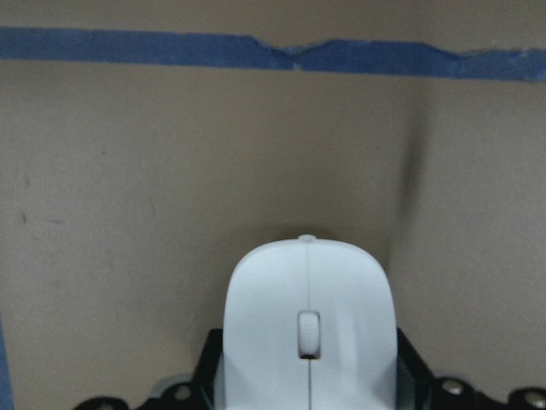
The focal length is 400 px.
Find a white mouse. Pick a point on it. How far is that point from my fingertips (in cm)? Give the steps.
Where the fingertips would meet: pixel (303, 348), depth ≈ 16.0 cm
White mouse: pixel (310, 325), depth ≈ 12.7 cm
Ahead = object depth - fingertip depth = 12.7 - 16.0 = -3.3 cm
Right of the fingertips ≈ 0.0 cm
Down from the fingertips ≈ -1.9 cm
Distance = √(ahead² + right² + down²) = √((-3.3)² + 0.0² + (-1.9)²) = 3.8 cm
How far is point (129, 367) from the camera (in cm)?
16.2
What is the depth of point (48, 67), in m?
0.132
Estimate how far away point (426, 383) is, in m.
0.113
